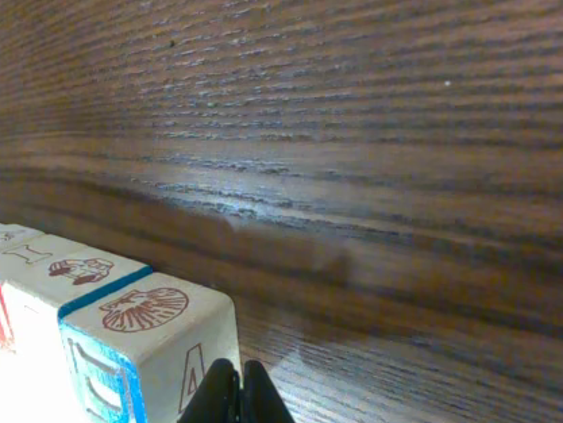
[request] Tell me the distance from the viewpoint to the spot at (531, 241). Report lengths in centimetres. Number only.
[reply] 6.7
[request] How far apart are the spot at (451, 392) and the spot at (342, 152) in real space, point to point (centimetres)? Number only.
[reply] 4.7
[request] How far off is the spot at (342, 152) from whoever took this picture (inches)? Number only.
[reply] 3.1
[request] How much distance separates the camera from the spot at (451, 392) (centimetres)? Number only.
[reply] 8.1
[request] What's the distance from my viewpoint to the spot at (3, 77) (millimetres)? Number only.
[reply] 143
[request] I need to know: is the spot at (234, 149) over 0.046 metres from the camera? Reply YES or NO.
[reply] YES
